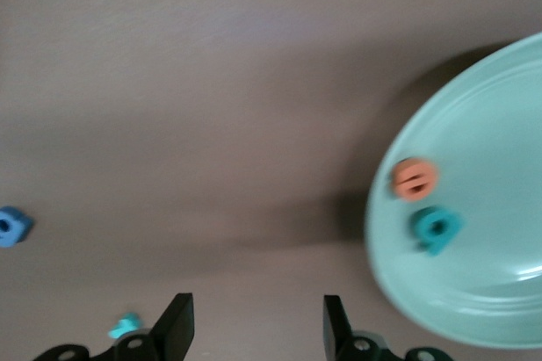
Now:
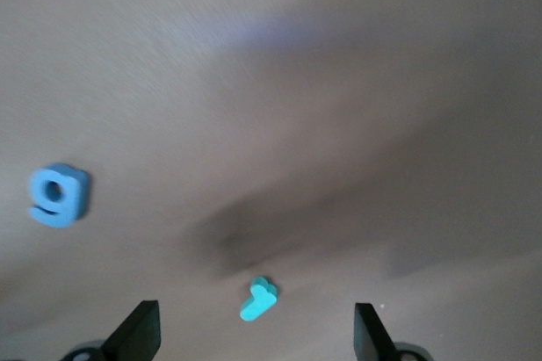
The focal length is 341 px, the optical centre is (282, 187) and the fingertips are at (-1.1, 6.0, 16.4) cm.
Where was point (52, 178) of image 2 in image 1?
[4, 218]
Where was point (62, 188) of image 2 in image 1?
[10, 225]
